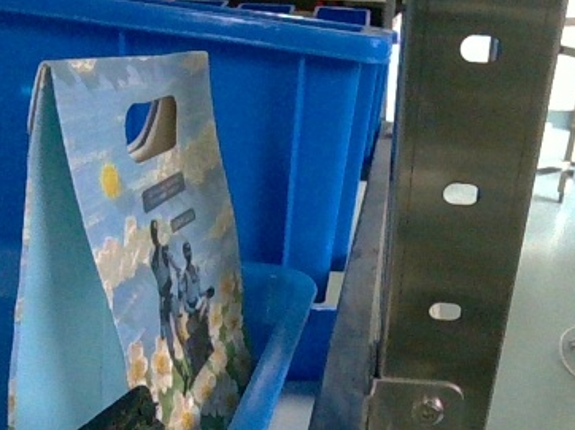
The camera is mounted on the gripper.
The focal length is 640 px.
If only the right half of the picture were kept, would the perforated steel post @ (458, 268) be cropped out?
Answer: no
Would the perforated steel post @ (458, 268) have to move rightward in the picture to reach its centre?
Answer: no
